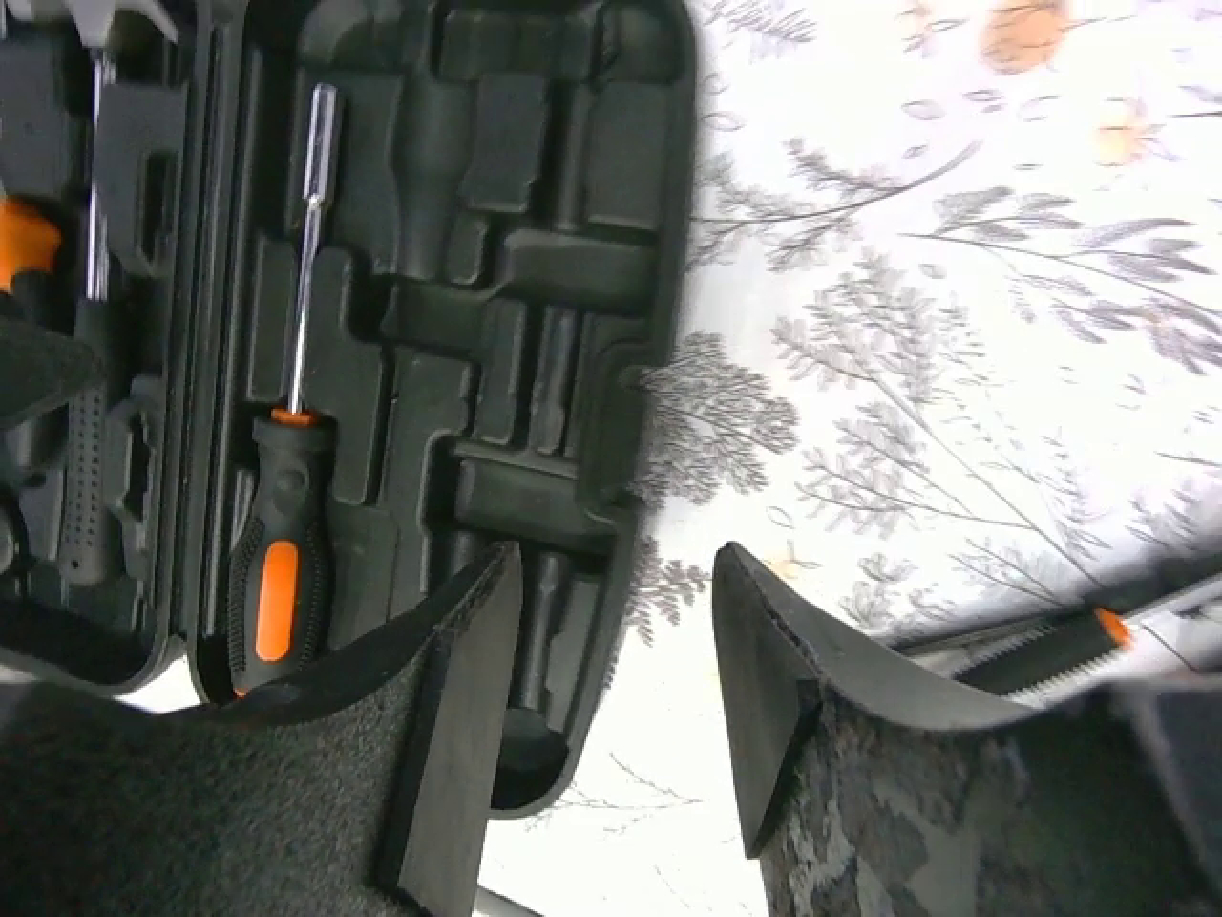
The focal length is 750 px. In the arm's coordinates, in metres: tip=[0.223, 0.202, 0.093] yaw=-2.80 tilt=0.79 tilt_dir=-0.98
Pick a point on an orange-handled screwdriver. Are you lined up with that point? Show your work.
Orange-handled screwdriver: at (281, 577)
Where the gripper would land, going straight down: (688, 493)
Offset right in the image: about -0.125 m
Offset up in the image: about -0.027 m
Image right, in the arm's axes = (cos(yaw), sin(yaw)) = (cos(-2.80), sin(-2.80)) = (-0.942, -0.335)
Image up, in the arm's axes = (-sin(yaw), cos(yaw)) = (0.335, -0.942)
Move = offset right * image right + offset up * image up = -0.125 * (-0.942, -0.335) + (-0.027) * (0.335, -0.942) = (0.109, 0.067) m
New position = tip + move = (0.223, 0.202) + (0.109, 0.067) = (0.332, 0.269) m
Length of the move = sqrt(0.109^2 + 0.067^2) = 0.128 m
Lined up (within 0.02 m)? 0.128 >= 0.02, so no
